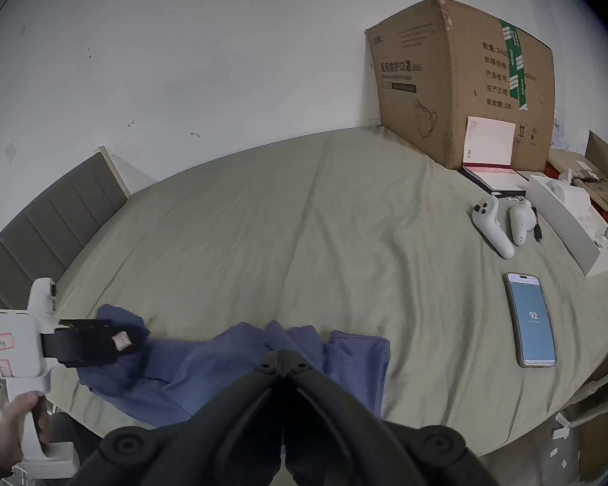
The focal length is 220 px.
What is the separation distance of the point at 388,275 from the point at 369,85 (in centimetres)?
102.0

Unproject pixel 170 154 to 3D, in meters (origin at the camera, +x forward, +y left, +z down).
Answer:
(1.020, 0.711, -0.499)

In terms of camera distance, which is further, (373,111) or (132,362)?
(373,111)

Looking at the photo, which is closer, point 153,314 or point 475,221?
point 153,314

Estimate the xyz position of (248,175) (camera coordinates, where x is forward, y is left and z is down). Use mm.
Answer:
(719, 181, -232)

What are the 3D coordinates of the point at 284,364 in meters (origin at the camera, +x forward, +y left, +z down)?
(0.089, 0.008, 0.053)

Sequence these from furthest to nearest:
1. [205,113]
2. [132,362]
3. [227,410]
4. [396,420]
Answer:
[205,113]
[132,362]
[396,420]
[227,410]

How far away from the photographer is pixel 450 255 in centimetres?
31.0

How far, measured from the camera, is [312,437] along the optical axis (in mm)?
62

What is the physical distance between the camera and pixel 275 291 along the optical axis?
317mm

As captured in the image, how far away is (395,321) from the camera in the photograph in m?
0.249

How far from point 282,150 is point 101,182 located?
3.341 ft

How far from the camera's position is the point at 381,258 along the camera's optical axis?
0.331m

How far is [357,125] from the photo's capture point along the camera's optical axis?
1.024m

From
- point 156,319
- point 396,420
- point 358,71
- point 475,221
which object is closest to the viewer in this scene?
point 396,420

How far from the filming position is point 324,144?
0.831 metres

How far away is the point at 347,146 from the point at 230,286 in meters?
0.665

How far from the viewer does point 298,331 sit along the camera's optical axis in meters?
0.227

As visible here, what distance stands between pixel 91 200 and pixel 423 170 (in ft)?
4.681

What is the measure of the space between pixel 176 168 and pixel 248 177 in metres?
0.672

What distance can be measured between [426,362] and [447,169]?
55.2cm

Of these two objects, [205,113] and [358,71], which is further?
[205,113]

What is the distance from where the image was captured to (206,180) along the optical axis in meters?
0.798
